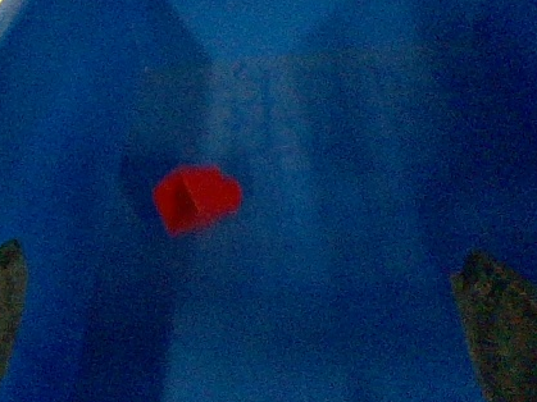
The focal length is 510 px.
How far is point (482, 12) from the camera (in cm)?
44.5
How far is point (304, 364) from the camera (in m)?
0.29
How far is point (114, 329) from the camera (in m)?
0.32
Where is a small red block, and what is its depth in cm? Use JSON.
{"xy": [198, 196], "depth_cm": 36.6}
